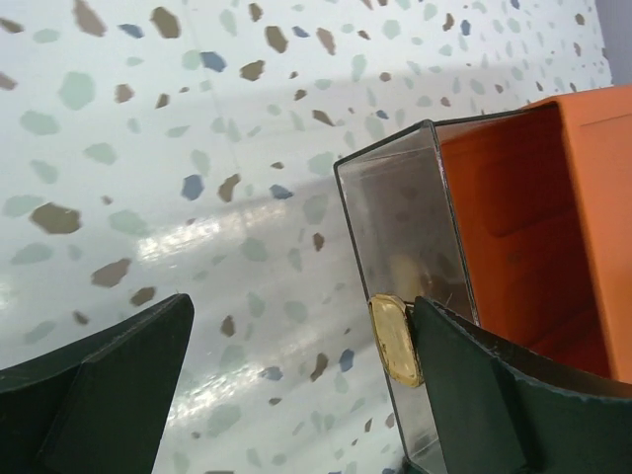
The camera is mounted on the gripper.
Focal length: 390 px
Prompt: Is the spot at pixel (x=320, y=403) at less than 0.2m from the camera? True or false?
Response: false

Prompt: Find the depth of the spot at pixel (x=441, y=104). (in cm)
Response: 33.4

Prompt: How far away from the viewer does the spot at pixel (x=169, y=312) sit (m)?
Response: 0.125

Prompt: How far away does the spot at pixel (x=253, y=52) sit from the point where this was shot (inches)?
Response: 10.0

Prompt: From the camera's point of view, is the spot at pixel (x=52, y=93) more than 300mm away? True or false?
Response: false

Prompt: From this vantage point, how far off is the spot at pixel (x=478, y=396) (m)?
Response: 0.088

